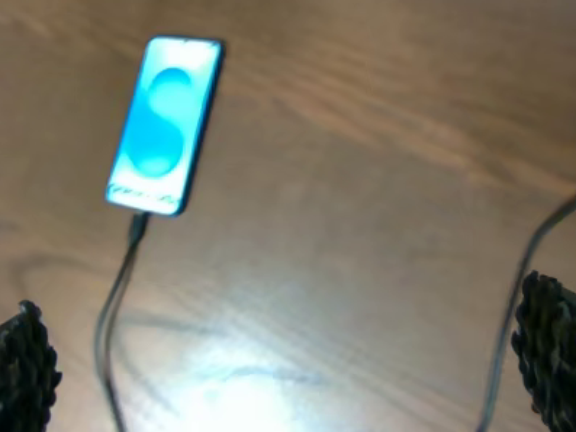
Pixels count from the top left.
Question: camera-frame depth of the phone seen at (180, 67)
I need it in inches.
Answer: 16.6 inches

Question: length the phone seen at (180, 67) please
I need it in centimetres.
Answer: 15.8 centimetres

